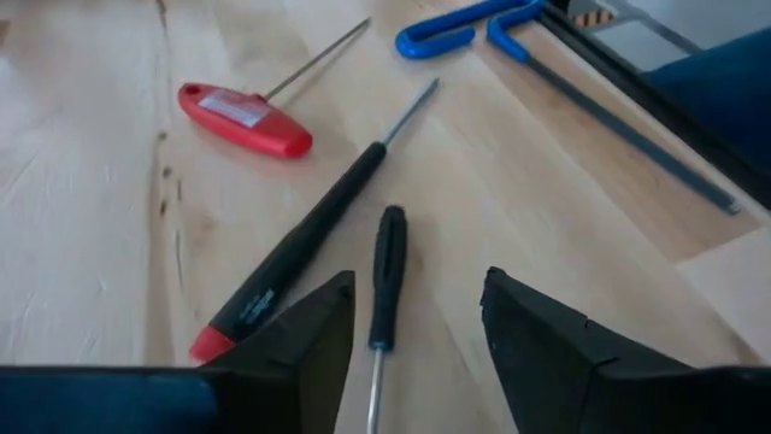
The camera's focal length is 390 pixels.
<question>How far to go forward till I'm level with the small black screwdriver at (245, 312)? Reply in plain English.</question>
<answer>Along where the gripper points, the separation between its tips and the small black screwdriver at (245, 312) is 0.9 centimetres.</answer>
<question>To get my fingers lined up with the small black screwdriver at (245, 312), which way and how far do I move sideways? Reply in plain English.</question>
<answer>Lining my fingers up with the small black screwdriver at (245, 312) takes a sideways move of 5.5 centimetres to the left.</answer>
